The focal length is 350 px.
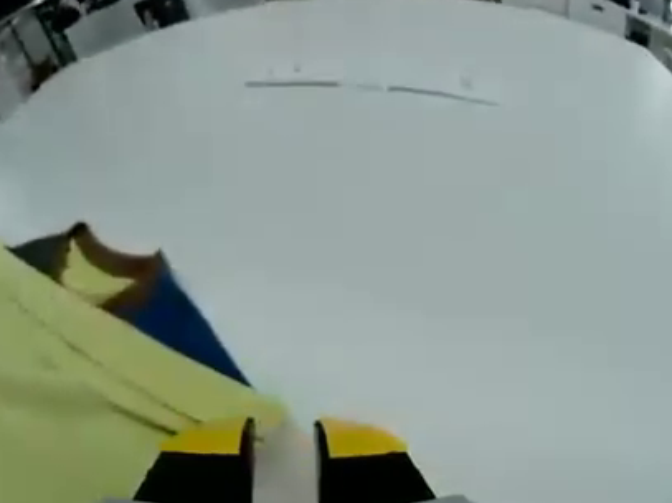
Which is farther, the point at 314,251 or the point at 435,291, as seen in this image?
the point at 314,251

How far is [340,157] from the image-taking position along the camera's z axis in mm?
259

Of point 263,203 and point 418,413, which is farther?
point 263,203

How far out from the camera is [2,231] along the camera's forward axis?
0.293 meters

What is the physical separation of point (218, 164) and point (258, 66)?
9.37 inches

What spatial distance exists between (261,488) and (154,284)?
13.1 cm

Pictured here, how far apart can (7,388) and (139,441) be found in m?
0.131

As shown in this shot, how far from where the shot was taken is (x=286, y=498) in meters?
0.118

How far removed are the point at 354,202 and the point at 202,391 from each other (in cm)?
14.6

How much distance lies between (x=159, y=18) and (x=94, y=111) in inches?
83.69

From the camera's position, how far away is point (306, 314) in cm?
17.6

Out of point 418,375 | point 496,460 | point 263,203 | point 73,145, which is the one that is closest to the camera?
point 496,460

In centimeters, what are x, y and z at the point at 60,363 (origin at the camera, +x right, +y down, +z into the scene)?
(-16.4, 6.7, 15.5)

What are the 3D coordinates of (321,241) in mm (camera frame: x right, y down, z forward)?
(-9, -6, 206)

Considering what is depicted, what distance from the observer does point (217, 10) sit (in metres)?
2.193

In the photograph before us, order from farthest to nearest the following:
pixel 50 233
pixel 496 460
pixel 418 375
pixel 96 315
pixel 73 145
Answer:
pixel 73 145 → pixel 50 233 → pixel 96 315 → pixel 418 375 → pixel 496 460

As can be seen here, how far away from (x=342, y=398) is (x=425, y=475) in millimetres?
51

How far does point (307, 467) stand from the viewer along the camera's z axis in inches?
4.97

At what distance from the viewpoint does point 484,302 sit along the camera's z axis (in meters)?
0.167

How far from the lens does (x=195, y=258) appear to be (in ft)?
0.693

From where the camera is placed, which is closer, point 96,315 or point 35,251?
point 96,315

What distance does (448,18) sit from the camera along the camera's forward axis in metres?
0.514

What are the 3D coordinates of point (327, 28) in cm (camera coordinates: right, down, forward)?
(-0.1, -38.7, 52.3)
